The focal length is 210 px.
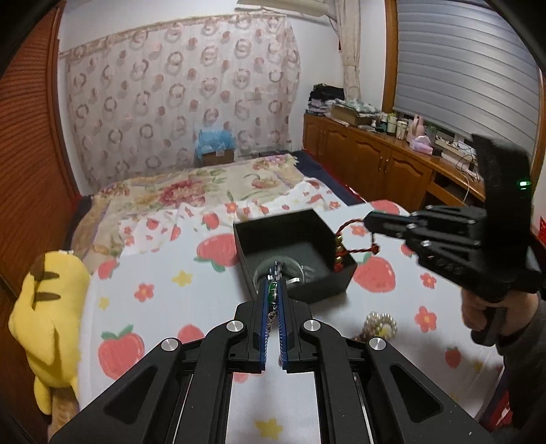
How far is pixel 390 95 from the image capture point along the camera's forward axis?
139.5cm

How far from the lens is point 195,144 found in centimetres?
181.1

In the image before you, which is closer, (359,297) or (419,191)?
(359,297)

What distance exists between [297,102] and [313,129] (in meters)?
0.36

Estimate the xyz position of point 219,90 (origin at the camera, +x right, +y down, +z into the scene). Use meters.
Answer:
(-0.492, -1.315, 1.578)

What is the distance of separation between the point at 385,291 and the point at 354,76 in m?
2.15

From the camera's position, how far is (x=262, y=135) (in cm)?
198.3

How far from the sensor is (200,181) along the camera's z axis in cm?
113.8

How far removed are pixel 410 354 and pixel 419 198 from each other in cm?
126.5

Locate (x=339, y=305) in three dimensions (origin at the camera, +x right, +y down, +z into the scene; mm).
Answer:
(89, 97, 256)

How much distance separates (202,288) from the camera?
0.27 metres

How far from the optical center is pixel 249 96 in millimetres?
1707

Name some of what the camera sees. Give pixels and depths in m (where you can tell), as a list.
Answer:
- pearl bracelet [381, 324]
- open black box [339, 276]: 0.236 m
- yellow plush toy [44, 318]
- glass bangle [295, 268]

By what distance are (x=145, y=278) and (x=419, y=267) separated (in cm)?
45.8

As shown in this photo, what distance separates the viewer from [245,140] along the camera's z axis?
6.451 ft

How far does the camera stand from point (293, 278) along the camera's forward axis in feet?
0.91

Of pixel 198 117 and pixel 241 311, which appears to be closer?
pixel 241 311

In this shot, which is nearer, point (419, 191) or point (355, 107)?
point (419, 191)
